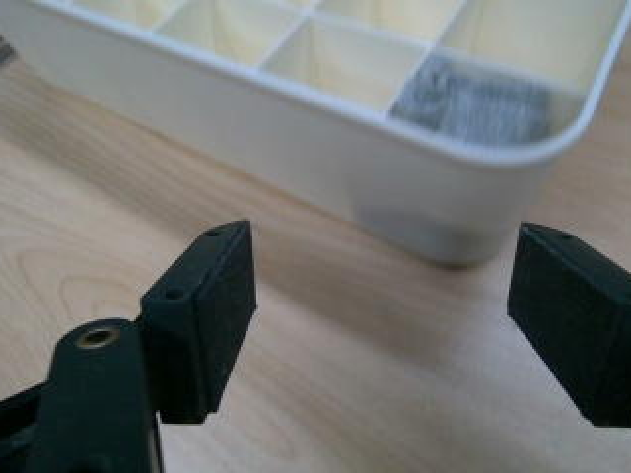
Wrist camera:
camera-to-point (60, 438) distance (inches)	2.0
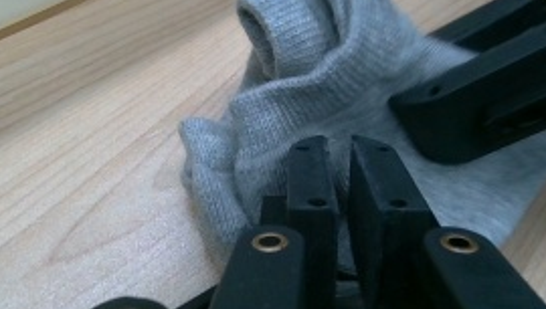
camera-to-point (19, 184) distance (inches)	4.8
